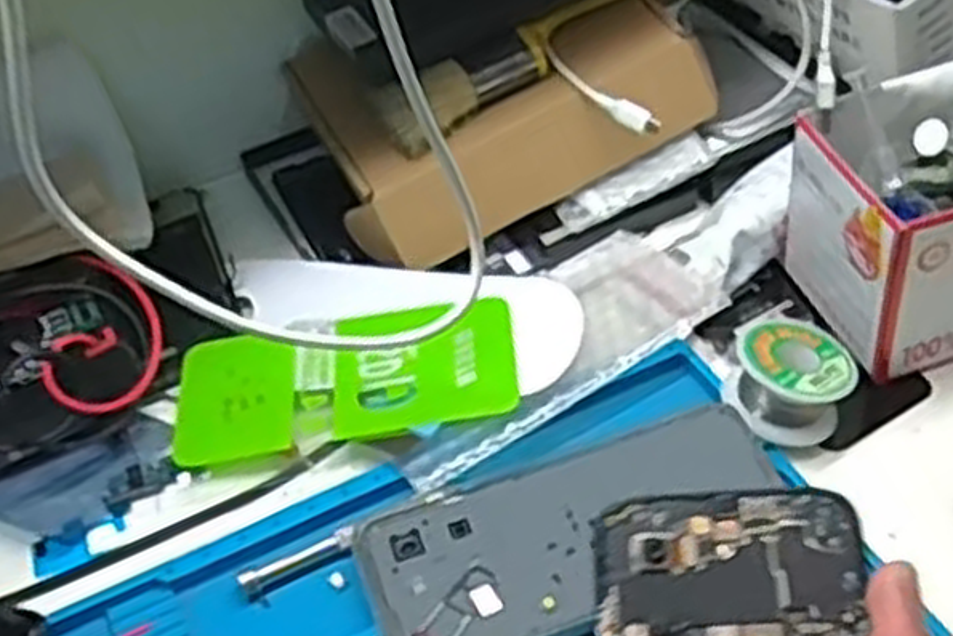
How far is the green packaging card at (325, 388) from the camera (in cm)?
54.7
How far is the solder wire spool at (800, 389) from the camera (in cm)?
53.6
